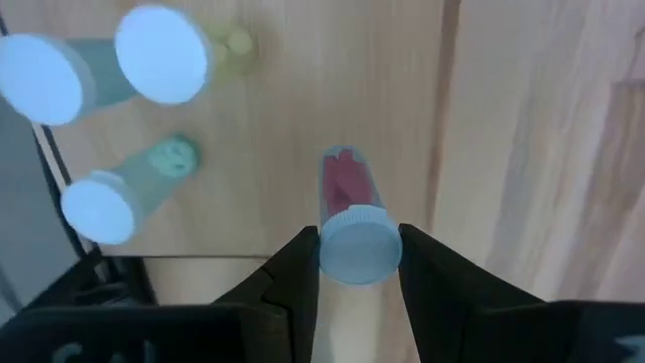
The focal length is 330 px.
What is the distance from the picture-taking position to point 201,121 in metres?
0.162

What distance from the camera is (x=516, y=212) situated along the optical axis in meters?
0.225

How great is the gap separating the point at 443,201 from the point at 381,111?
0.102 meters

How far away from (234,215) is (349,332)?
17.6 centimetres

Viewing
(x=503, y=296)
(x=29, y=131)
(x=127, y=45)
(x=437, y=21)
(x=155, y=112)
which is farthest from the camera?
(x=29, y=131)

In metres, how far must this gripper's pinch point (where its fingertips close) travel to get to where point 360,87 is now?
0.077

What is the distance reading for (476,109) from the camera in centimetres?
19.7

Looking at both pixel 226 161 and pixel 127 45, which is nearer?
pixel 127 45

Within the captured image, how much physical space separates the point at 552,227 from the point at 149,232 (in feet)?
0.877

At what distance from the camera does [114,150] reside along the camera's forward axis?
6.75 inches

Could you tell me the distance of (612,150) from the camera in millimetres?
202

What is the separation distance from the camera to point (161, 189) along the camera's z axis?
141 mm

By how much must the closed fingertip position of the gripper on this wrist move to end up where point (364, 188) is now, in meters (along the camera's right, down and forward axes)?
(0.004, -0.018, 0.012)

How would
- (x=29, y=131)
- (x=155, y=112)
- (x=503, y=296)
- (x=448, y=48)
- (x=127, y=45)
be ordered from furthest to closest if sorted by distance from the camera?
(x=29, y=131), (x=448, y=48), (x=155, y=112), (x=127, y=45), (x=503, y=296)

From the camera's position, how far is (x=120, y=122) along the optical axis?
0.165 meters

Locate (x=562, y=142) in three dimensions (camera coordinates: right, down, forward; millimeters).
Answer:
(148, -26, 202)

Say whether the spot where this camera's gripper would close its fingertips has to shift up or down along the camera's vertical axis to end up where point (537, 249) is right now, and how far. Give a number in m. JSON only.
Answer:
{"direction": "down", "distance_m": 0.028}

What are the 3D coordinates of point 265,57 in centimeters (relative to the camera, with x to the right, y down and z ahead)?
(-2.7, -5.8, 14.8)

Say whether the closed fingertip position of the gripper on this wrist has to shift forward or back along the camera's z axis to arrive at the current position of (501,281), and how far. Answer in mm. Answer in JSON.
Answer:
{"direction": "back", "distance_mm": 42}

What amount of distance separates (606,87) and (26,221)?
16.10 inches

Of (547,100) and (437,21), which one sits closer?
(437,21)

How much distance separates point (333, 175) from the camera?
135mm

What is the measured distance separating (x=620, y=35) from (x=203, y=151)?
232mm

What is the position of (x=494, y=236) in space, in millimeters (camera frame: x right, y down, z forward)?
(122, 37, 235)

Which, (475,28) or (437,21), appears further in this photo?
(475,28)

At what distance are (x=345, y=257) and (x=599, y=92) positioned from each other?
193 millimetres

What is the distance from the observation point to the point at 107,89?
0.345 feet
